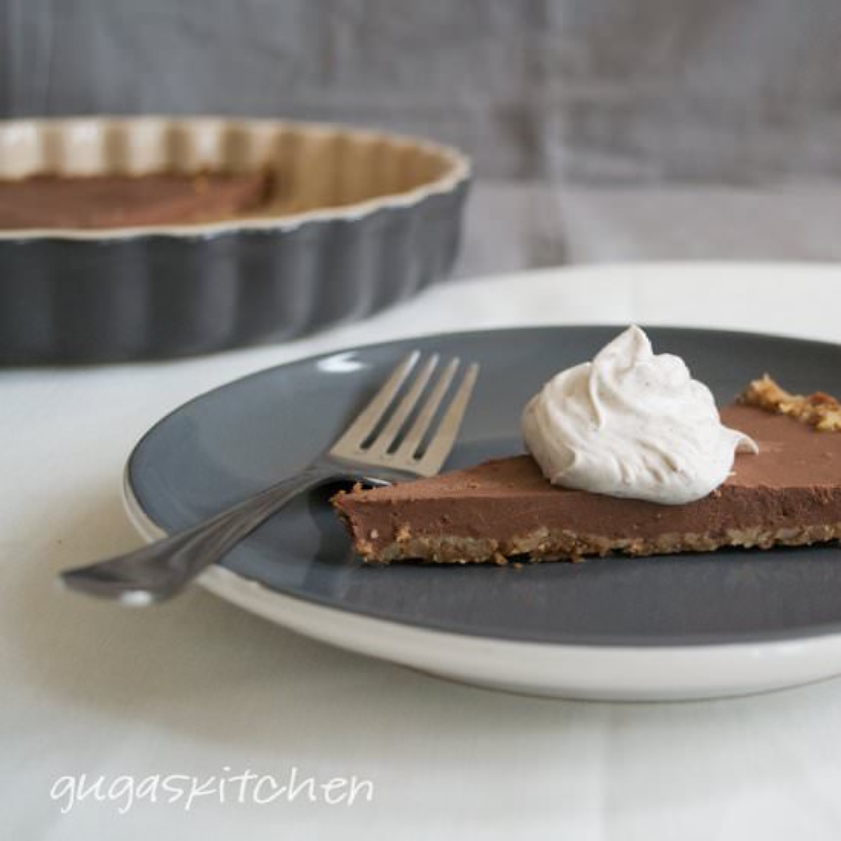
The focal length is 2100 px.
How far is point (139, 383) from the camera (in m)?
0.766
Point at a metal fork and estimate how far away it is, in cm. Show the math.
Position in the image: (340, 464)
Edge pixels: (74, 589), (477, 372)
Span in the image = sqrt((477 - 74)^2 + (589 - 372)^2) = 458 px
True span: about 13.0 cm
Depth = focal length * true span / span in the image = 2100 * 13.0 / 458 = 59.6 cm
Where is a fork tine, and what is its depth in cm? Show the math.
Position in the image: (448, 425)
Edge pixels: (425, 474), (476, 364)
Span in the image = sqrt((476 - 425)^2 + (474 - 364)^2) = 121 px
True span: about 3.7 cm
Depth = focal length * true span / span in the image = 2100 * 3.7 / 121 = 64.2 cm
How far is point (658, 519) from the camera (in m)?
0.580
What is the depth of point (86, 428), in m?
0.715
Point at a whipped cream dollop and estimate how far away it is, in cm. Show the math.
Position in the image: (630, 425)
Edge pixels: (526, 407), (756, 450)
Span in the image = sqrt((756 - 526)^2 + (450 - 407)^2) = 234 px
True span: about 6.4 cm
Depth = focal length * true span / span in the image = 2100 * 6.4 / 234 = 57.4 cm
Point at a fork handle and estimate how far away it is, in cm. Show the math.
Position in the image: (196, 543)
Edge pixels: (74, 589), (361, 473)
Span in the image = sqrt((361 - 74)^2 + (589 - 473)^2) = 310 px
True span: about 7.5 cm
Depth = focal length * true span / span in the image = 2100 * 7.5 / 310 = 50.8 cm
